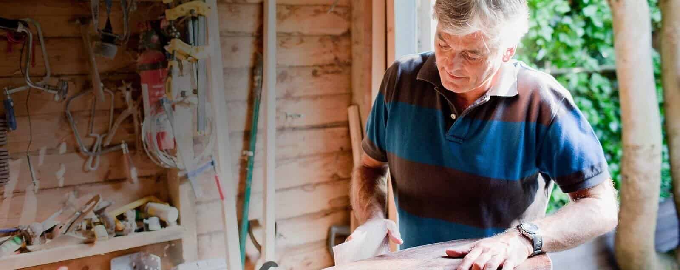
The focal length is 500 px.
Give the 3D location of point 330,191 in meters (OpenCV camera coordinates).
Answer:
(-0.04, 0.25, 2.23)

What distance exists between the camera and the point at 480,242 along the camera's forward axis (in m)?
0.99

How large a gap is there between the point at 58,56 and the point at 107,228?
577mm

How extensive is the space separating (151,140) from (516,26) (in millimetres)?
1245

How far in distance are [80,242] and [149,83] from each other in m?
0.56

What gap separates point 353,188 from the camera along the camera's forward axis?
138 cm

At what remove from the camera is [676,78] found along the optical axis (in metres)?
2.13

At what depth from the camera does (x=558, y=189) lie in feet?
9.77

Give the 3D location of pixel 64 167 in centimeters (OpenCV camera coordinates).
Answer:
(-91, 11, 166)

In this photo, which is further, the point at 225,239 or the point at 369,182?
the point at 225,239

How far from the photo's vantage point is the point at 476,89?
3.78ft

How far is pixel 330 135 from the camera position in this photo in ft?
7.13

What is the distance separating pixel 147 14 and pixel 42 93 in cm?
41

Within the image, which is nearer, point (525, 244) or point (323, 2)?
point (525, 244)

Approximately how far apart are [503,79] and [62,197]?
1437mm

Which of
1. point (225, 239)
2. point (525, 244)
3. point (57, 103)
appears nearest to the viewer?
point (525, 244)

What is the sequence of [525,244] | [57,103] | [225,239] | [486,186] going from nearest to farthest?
[525,244]
[486,186]
[57,103]
[225,239]

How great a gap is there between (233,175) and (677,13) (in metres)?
1.90

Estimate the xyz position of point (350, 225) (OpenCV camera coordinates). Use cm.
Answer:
(5, 41, 229)

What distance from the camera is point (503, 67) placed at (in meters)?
1.16

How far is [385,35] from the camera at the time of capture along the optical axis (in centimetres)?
208

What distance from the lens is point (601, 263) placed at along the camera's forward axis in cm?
258

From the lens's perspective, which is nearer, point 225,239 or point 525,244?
point 525,244
